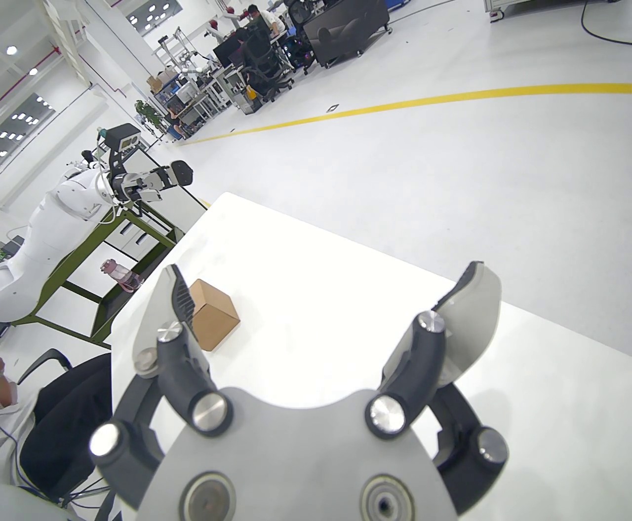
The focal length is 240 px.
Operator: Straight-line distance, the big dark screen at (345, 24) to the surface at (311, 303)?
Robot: Approx. 374.4 centimeters
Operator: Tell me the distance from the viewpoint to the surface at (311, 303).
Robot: Approx. 37.1 centimeters
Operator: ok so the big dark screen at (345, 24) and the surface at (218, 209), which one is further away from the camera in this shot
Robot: The big dark screen at (345, 24)
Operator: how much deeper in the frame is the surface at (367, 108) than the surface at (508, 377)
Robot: Approx. 188.2 centimeters
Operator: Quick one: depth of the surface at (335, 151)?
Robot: Approx. 189.8 centimeters
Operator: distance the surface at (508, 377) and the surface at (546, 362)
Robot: Approx. 3.5 centimeters
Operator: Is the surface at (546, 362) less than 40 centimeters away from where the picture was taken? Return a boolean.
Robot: True
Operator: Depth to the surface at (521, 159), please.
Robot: Approx. 100.8 centimeters
